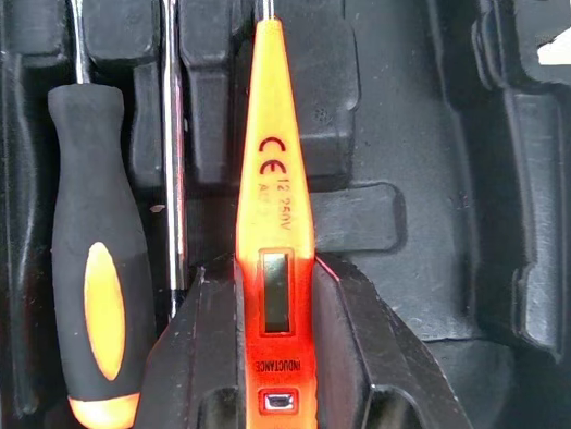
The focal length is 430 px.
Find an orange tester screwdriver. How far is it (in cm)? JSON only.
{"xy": [274, 245], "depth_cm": 8.8}
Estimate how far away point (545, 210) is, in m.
0.10
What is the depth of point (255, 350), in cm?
9.0
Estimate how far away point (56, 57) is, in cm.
10.1
